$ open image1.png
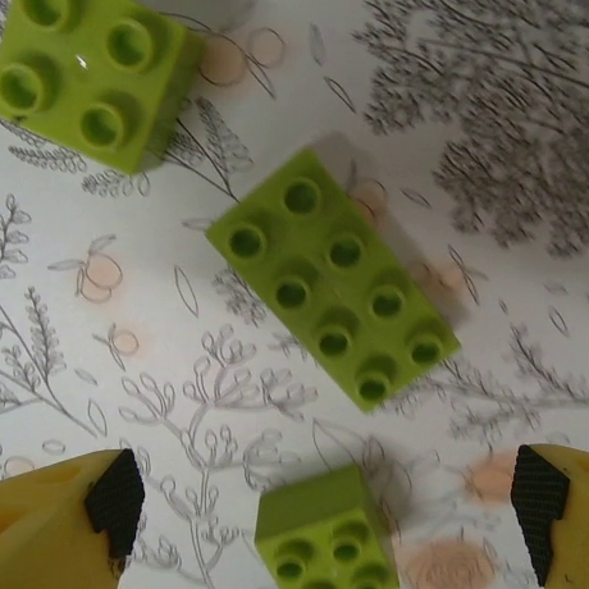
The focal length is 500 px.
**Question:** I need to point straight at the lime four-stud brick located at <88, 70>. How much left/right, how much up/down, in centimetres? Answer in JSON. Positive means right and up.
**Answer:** {"right_cm": -4.6, "up_cm": 6.8}

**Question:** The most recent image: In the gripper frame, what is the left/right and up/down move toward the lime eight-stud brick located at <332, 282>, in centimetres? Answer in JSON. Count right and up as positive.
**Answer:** {"right_cm": 0.1, "up_cm": 2.1}

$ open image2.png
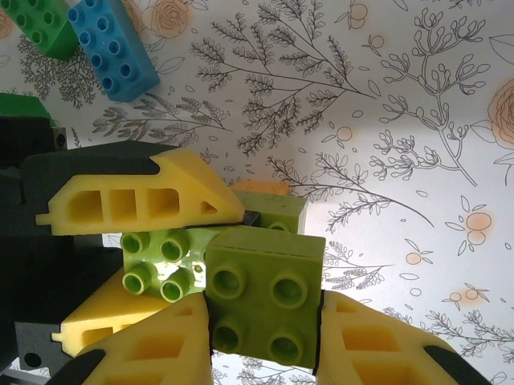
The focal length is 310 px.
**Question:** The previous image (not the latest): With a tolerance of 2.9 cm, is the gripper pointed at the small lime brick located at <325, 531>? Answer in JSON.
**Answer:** {"value": false}

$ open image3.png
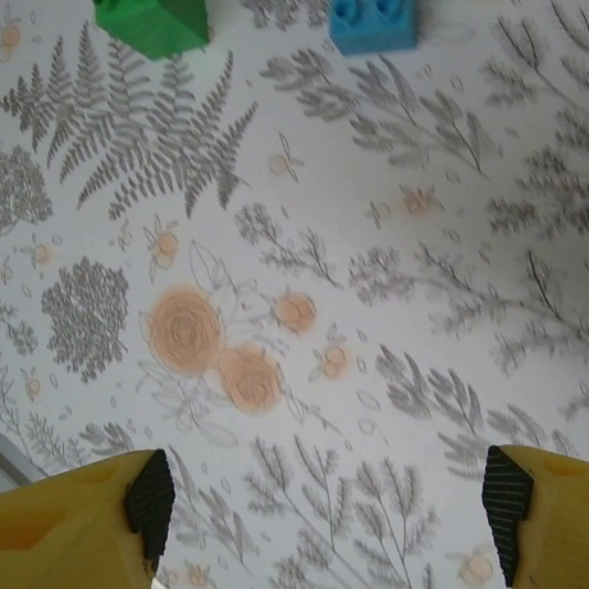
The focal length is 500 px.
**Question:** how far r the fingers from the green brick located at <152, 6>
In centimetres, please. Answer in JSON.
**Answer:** {"value_cm": 19.1}

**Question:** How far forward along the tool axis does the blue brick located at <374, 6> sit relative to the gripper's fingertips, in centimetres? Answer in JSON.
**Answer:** {"value_cm": 14.0}

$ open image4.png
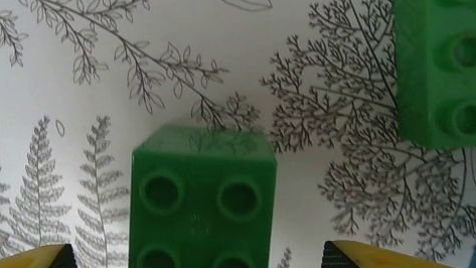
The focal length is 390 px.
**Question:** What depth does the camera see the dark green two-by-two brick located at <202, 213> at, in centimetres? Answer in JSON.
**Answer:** {"value_cm": 8.3}

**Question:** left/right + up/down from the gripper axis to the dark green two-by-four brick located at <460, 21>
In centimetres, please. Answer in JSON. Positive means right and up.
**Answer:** {"right_cm": 6.3, "up_cm": 5.2}

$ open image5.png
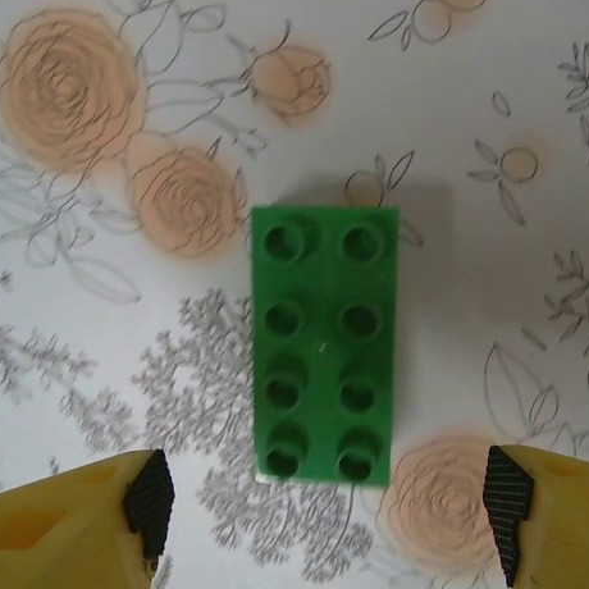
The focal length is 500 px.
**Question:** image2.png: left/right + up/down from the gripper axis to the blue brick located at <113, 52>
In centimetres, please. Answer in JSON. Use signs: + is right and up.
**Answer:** {"right_cm": -9.3, "up_cm": 6.9}

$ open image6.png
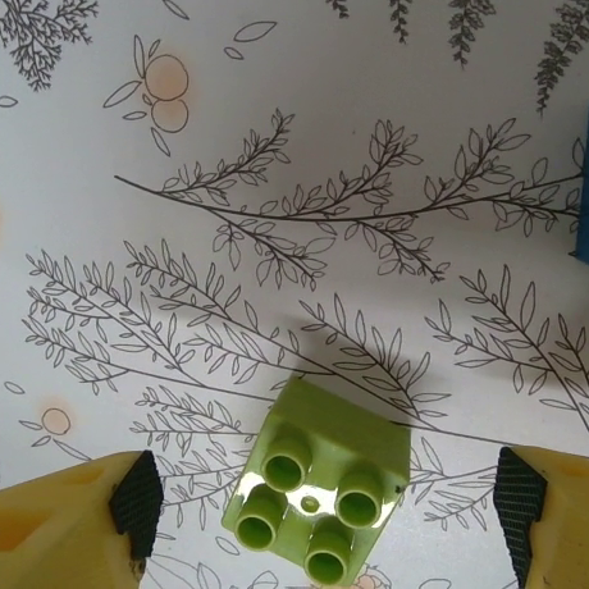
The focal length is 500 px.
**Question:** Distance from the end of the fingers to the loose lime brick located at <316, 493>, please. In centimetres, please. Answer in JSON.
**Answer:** {"value_cm": 1.2}

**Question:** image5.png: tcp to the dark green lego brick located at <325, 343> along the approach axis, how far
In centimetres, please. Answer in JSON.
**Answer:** {"value_cm": 2.2}

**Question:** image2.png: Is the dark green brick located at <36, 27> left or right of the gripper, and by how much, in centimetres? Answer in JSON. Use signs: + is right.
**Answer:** {"right_cm": -15.1}

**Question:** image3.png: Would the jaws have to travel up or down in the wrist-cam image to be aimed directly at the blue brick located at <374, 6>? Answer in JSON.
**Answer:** {"value": "up"}

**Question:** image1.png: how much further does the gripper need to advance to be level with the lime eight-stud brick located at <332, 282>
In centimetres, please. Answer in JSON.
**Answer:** {"value_cm": 3.9}

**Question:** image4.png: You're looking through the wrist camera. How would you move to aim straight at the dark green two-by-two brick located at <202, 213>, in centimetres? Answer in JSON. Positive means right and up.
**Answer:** {"right_cm": 0.0, "up_cm": 1.7}

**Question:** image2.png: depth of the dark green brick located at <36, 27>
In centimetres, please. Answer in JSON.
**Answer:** {"value_cm": 21.1}

